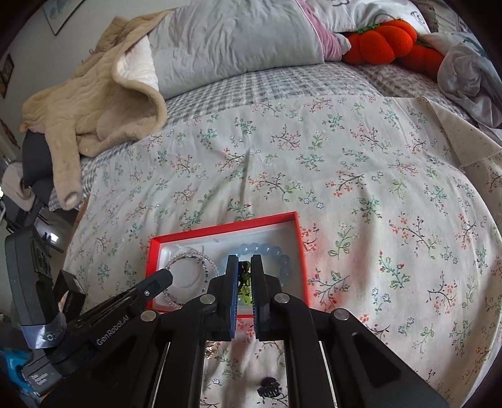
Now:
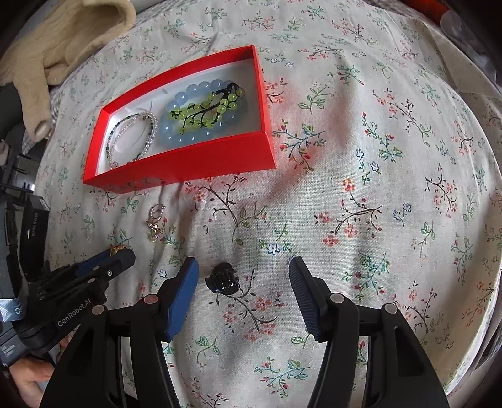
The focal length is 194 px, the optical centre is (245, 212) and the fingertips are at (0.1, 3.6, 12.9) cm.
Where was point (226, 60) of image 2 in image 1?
[271, 222]
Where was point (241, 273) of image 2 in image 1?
[283, 384]
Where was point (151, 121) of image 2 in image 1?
[205, 267]
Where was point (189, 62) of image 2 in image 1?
[239, 222]
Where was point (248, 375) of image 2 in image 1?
out of view
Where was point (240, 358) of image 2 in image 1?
out of view
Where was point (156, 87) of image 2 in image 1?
[207, 234]
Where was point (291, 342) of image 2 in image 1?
out of view
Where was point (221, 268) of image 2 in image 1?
[268, 381]
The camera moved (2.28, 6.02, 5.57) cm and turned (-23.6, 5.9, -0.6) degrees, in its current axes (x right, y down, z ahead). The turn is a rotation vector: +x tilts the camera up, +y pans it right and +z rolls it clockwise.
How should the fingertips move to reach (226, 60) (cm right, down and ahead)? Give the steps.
Match in image 1: (271, 222)
Lens distortion: too large to triangulate
Depth by eye ≈ 12.5 cm
Right of the camera ≈ -1.6 cm
Down from the camera ≈ -12.8 cm
From the fingertips = (right, down, depth) - fingertips = (-1.6, -12.8, 12.5) - (0.1, 3.6, 12.9) = (-1.7, -16.4, -0.4) cm
Between the fingers? no
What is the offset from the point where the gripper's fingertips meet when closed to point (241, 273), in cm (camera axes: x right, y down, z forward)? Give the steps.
Match in image 1: (283, 384)
Lens distortion: too large to triangulate
Depth by eye ≈ 14.3 cm
Right of the camera ≈ -0.3 cm
Down from the camera ≈ 4.7 cm
From the fingertips = (right, down, depth) - fingertips = (-0.3, 4.7, 14.3) - (0.1, 3.6, 12.9) = (-0.4, 1.1, 1.4) cm
Between the fingers? maybe
